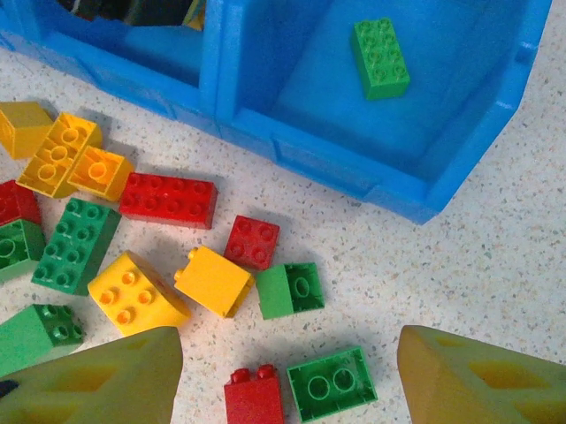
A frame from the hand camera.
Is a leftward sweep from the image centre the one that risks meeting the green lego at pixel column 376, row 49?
no
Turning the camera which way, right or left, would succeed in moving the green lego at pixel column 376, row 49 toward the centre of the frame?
right
